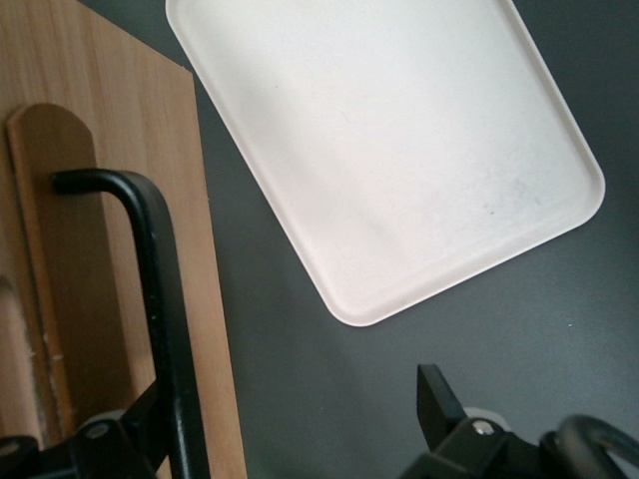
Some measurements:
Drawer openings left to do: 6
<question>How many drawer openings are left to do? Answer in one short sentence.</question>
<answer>There are 6 drawer openings left to do.</answer>
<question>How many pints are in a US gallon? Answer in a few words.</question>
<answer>Eight pints</answer>
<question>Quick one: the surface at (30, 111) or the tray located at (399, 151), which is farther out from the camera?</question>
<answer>The tray located at (399, 151) is farther.</answer>
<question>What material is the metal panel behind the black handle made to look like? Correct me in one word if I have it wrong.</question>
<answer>Wood</answer>
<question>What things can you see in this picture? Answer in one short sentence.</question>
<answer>I can see a white tray on a dark grey surface, a wooden panel with a black handle, and black gripper parts at the bottom.</answer>
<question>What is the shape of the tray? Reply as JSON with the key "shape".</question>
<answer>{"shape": "rectangle with rounded corners"}</answer>
